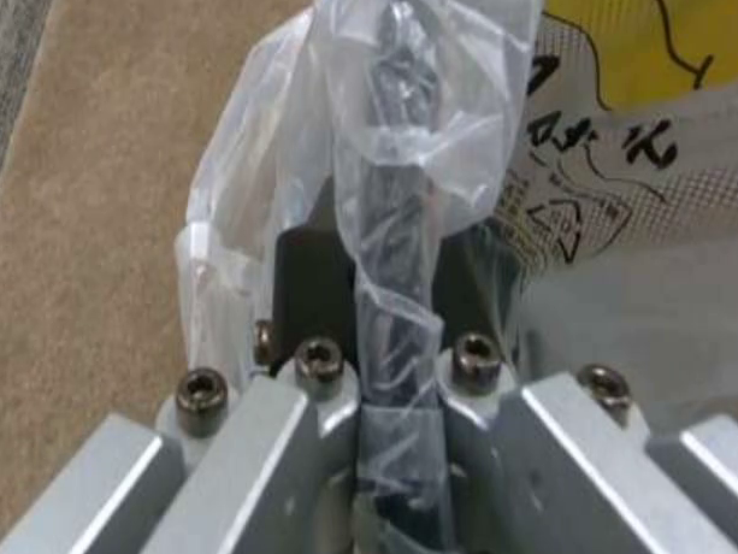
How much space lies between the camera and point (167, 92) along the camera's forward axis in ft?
1.478

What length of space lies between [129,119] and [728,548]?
17.53 inches

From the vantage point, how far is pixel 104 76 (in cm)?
44.5

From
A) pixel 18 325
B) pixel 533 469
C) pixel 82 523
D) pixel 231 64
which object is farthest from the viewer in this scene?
pixel 231 64

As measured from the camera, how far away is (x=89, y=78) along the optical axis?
44.1 centimetres

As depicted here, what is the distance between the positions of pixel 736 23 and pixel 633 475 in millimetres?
154

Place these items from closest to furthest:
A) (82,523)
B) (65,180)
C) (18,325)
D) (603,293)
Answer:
(82,523) → (603,293) → (18,325) → (65,180)

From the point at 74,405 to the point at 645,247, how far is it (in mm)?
332

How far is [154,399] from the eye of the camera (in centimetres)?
37.8

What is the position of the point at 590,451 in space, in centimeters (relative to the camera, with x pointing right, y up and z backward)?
(2.8, -1.7, -8.1)

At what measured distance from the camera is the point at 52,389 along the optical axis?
0.367m

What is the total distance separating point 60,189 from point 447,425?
39.5cm

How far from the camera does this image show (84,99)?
0.435 meters

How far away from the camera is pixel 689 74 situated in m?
0.204

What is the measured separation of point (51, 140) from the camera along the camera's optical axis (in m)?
0.419

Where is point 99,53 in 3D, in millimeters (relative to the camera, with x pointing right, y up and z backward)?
(-220, 137, -450)

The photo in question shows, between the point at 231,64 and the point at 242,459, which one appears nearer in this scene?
the point at 242,459

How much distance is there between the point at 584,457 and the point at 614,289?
0.211 meters

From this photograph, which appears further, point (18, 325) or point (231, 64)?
point (231, 64)

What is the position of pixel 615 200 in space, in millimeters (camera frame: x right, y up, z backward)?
(100, 24, -252)

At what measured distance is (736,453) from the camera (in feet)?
0.271

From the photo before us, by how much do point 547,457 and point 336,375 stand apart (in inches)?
1.32

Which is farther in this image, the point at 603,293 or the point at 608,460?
the point at 603,293
